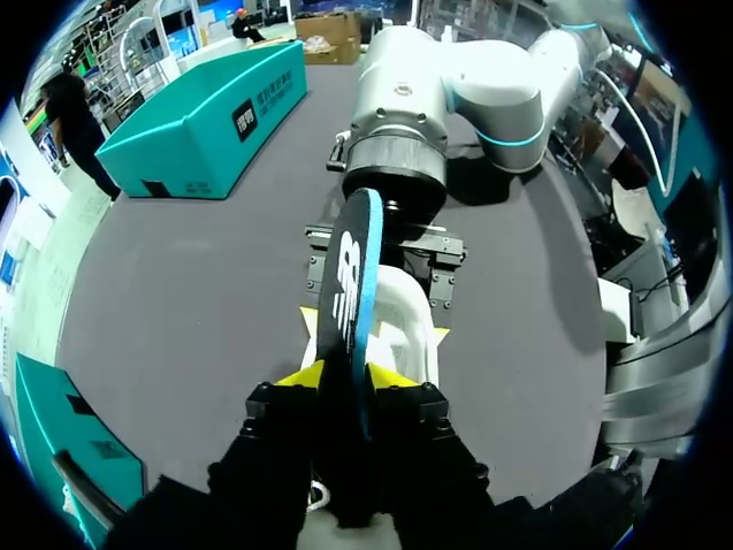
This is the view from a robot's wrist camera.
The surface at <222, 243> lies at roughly 267 mm from the camera.
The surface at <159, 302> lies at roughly 228 mm from the camera.
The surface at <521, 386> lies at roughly 211 mm from the camera.
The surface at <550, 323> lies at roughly 243 mm from the camera.
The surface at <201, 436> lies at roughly 171 mm from the camera.
